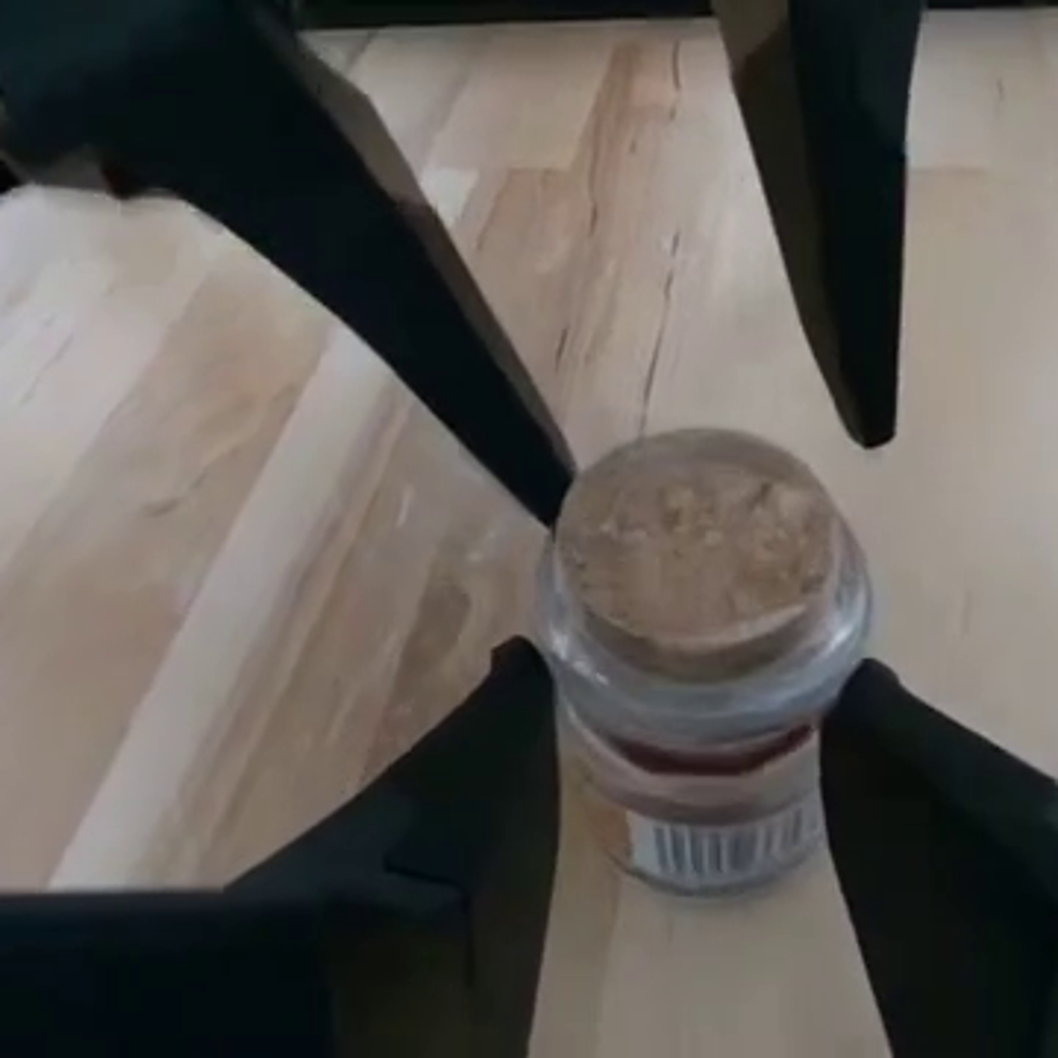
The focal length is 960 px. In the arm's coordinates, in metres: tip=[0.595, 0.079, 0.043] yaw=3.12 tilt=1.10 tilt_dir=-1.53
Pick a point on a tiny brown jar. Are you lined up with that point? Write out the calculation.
Tiny brown jar: at (709, 653)
Spot straight below the gripper: (697, 699)
Error right in the image ≈ 0.001 m
Error up in the image ≈ -0.006 m (as if seen from straight overhead; perspective puts the point's pixel above the landing spot)
Image right, in the arm's axes = (cos(yaw), sin(yaw)) = (cos(3.12), sin(3.12)) = (-1.000, 0.022)
Image up, in the arm's axes = (-sin(yaw), cos(yaw)) = (-0.022, -1.000)
Move = error right · image right + error up · image up = 0.001 · (-1.000, 0.022) + (-0.006) · (-0.022, -1.000) = (-0.001, 0.006) m
New position = tip + move = (0.595, 0.079) + (-0.001, 0.006) = (0.594, 0.085) m
Distance to move = √((-0.001)² + 0.006²) = 0.006 m
Lined up (within 0.02 m)? 0.006 < 0.02, so yes
